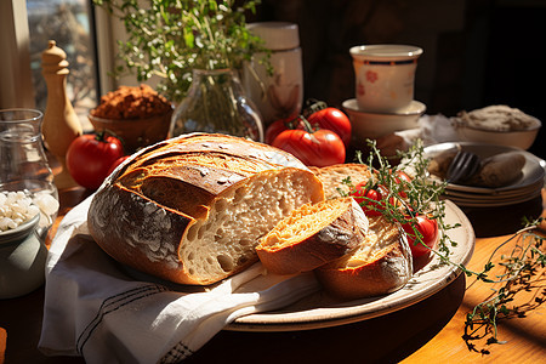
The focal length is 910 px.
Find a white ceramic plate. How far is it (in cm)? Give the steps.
Location: (376, 305)
Edges: (226, 329), (473, 246)
Apparent size = sqrt((473 - 226)**2 + (329 - 246)**2) = 261 px
Real size ~ 19.6 cm
Depth = focal length * real size / apparent size = 910 * 19.6 / 261 = 68.3 cm
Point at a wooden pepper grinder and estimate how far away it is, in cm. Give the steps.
Location: (58, 112)
Edges: (52, 40), (64, 187)
Apparent size = sqrt((64 - 52)**2 + (187 - 40)**2) = 147 px
Real size ~ 16.2 cm
Depth = focal length * real size / apparent size = 910 * 16.2 / 147 = 100.3 cm
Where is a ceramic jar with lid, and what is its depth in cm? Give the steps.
Location: (284, 72)
Edges: (274, 120), (277, 22)
Apparent size = sqrt((277 - 274)**2 + (120 - 22)**2) = 98 px
Real size ~ 11.8 cm
Depth = focal length * real size / apparent size = 910 * 11.8 / 98 = 109.6 cm
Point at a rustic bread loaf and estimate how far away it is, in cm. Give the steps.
Location: (197, 206)
Edges: (90, 231), (316, 177)
Apparent size = sqrt((316 - 90)**2 + (231 - 177)**2) = 232 px
Real size ~ 18.5 cm
Depth = focal length * real size / apparent size = 910 * 18.5 / 232 = 72.6 cm
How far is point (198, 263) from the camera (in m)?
0.71
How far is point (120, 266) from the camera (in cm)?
73.9
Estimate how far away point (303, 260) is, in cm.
70.2
